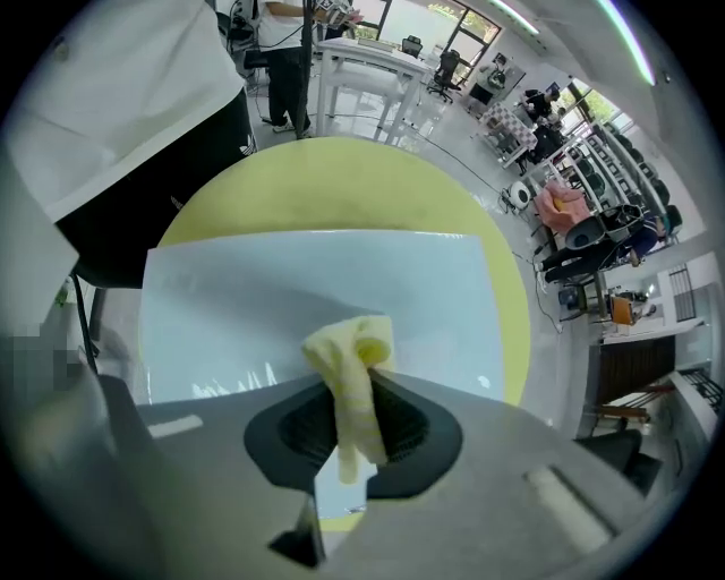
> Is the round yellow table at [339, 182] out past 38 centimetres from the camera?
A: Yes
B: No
B
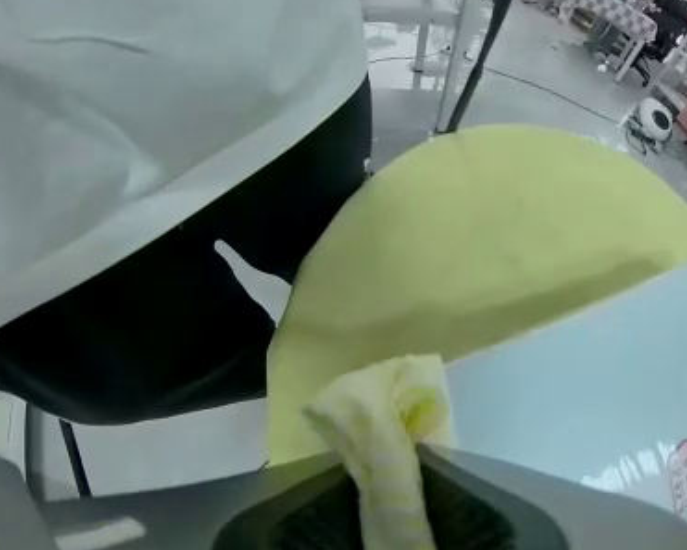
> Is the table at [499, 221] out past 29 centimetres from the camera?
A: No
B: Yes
A
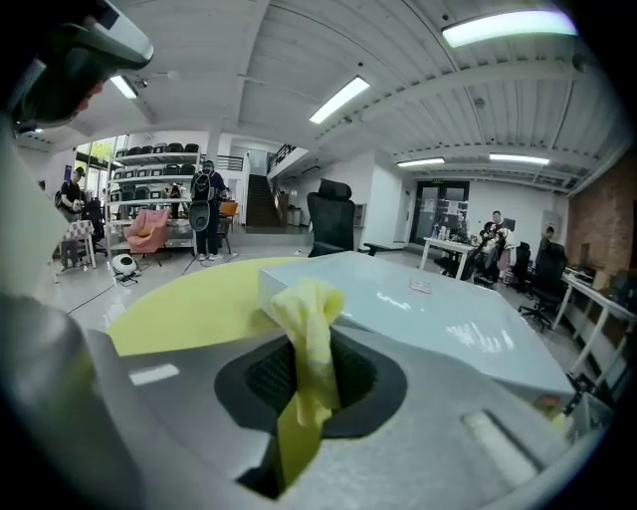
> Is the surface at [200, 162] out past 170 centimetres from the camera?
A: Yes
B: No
A
